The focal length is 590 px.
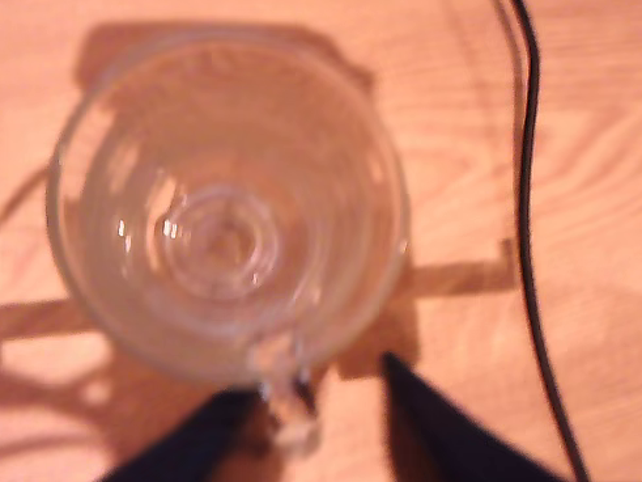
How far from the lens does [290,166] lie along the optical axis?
0.216 metres

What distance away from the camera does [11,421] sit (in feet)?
0.634

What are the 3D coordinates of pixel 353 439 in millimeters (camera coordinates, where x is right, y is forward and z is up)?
(12, 214, -72)

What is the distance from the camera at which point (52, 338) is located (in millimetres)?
198

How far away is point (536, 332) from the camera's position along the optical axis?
0.230 m

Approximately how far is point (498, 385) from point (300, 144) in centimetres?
11.8

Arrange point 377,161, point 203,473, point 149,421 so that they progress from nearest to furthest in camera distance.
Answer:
point 203,473, point 149,421, point 377,161

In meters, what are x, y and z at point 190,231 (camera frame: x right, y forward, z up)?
(-0.046, 0.206, 0.003)

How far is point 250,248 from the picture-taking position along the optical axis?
0.691 ft

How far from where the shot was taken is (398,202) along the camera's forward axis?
0.226 m

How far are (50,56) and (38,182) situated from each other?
1.78 inches

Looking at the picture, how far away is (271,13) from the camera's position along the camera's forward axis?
0.225 meters

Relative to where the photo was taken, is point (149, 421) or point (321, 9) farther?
point (321, 9)

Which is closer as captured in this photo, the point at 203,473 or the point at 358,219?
the point at 203,473

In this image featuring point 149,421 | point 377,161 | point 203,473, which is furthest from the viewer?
point 377,161

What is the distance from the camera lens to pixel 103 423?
19.9 cm

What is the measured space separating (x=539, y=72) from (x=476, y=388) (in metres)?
0.129

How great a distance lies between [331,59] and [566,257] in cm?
12.1

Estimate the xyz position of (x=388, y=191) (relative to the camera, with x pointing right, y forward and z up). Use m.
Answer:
(0.026, 0.225, 0.019)

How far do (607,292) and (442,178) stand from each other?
0.266ft

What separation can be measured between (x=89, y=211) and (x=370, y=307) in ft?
0.347

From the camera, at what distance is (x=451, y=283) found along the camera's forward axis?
227 mm
